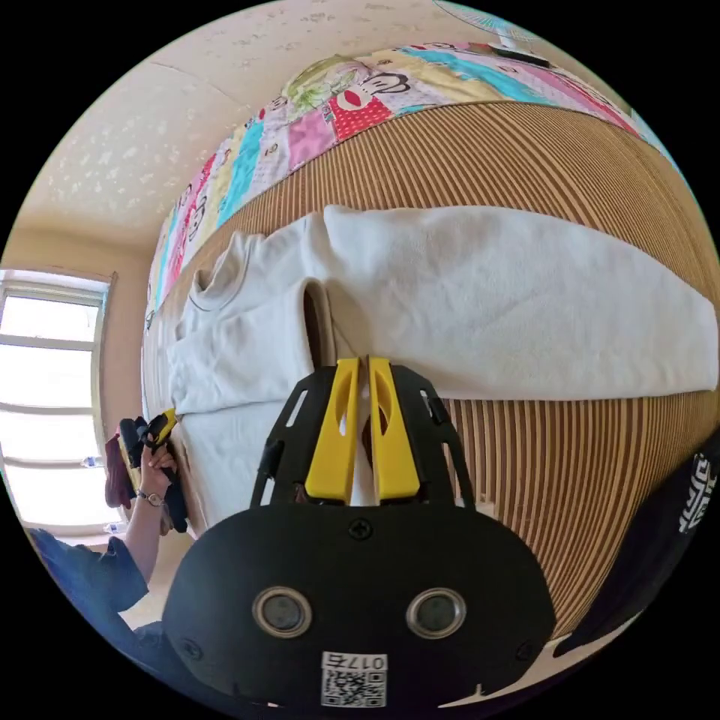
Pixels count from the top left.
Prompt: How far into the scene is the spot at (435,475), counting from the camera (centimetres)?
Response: 6.2 centimetres

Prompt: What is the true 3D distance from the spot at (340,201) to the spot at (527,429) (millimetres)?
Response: 301 millimetres

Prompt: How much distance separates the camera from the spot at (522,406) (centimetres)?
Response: 12.1 centimetres

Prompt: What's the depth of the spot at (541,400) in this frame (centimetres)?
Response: 11.5 centimetres

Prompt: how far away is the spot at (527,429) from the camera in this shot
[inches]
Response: 4.6 inches

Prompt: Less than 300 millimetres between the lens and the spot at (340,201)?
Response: Yes

